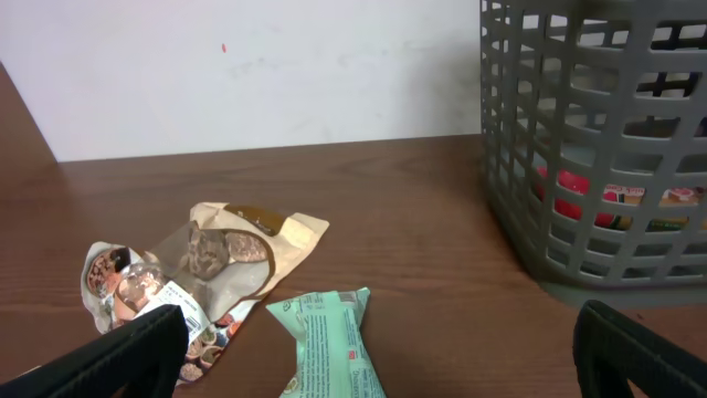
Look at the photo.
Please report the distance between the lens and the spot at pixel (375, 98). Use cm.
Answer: 58.6 centimeters, roughly.
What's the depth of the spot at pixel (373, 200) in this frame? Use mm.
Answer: Looks like 459 millimeters.
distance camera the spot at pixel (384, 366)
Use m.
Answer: It's about 0.264 meters away.
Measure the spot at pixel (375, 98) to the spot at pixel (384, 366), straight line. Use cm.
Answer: About 43.2 centimeters.
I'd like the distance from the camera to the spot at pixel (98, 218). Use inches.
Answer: Maybe 18.6 inches.
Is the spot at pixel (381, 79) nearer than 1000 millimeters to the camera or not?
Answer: Yes
